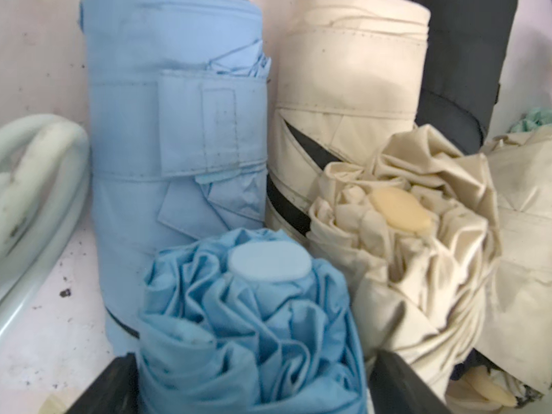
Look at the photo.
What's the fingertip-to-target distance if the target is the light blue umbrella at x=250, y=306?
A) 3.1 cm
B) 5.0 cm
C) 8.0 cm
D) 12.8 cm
A
